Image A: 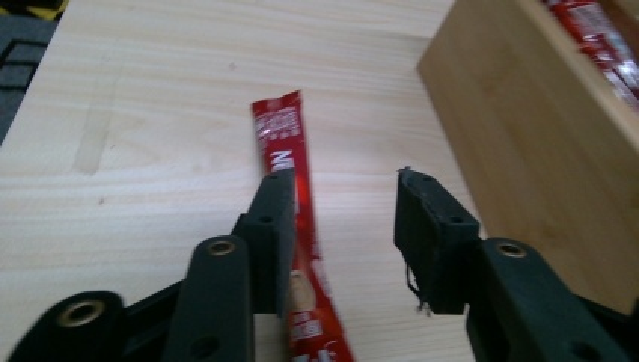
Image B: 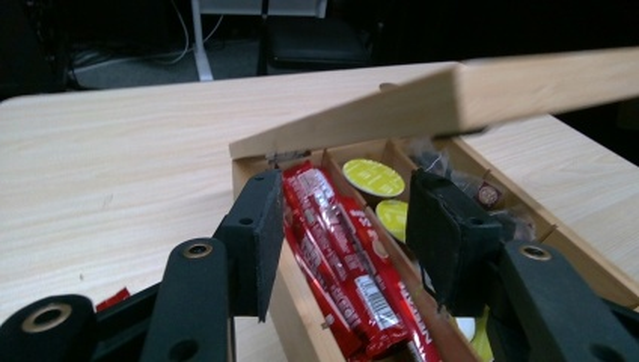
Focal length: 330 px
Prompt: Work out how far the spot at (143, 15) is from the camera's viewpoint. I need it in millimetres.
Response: approx. 1571 millimeters

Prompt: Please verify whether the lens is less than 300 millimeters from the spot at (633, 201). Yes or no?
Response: no

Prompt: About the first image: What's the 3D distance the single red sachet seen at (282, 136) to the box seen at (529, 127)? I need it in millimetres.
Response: approx. 110 millimeters

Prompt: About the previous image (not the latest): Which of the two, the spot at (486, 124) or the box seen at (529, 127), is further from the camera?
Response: the spot at (486, 124)

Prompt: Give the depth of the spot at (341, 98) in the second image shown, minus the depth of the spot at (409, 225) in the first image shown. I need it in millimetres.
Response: 428 millimeters

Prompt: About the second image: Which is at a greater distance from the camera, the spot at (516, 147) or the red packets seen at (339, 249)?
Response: the spot at (516, 147)

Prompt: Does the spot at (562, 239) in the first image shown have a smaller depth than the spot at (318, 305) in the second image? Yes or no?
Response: yes

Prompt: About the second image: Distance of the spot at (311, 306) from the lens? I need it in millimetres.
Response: approx. 182 millimeters

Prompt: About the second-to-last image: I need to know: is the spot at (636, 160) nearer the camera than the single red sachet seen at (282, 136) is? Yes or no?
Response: yes

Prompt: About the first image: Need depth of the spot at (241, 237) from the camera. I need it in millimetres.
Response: approx. 75 millimeters

